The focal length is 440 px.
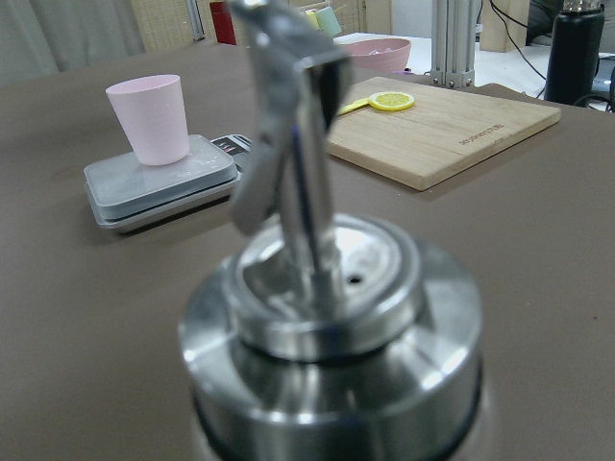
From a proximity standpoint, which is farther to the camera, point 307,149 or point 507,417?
point 507,417

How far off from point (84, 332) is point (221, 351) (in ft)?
1.01

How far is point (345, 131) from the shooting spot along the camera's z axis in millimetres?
568

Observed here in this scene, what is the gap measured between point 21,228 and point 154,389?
1.075ft

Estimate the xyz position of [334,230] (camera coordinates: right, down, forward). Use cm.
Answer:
(0.4, 0.0, 7.3)

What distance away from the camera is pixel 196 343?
72 mm

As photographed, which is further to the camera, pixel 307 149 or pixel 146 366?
pixel 146 366

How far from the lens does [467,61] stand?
0.68m

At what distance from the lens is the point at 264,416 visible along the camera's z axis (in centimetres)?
6.1

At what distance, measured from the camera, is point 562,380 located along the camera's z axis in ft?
0.80

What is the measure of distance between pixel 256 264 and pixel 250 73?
1.01 m

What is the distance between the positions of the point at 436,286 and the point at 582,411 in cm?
21.0

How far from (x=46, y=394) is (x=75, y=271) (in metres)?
0.14

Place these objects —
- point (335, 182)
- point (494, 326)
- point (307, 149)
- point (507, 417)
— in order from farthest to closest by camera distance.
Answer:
point (335, 182), point (494, 326), point (507, 417), point (307, 149)

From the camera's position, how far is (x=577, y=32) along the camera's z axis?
27.07 inches

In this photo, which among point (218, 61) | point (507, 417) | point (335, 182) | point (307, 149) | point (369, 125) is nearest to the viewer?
point (307, 149)

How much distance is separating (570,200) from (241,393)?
1.353 ft

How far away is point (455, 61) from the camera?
683 mm

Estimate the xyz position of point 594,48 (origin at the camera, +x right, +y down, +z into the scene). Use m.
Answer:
(0.452, -0.286, 0.700)

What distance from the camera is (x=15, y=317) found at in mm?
356

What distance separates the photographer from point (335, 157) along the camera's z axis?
21.37 inches

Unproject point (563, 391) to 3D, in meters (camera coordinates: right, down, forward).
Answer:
(0.137, 0.087, 0.237)

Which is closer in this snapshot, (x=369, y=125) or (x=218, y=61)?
(x=369, y=125)
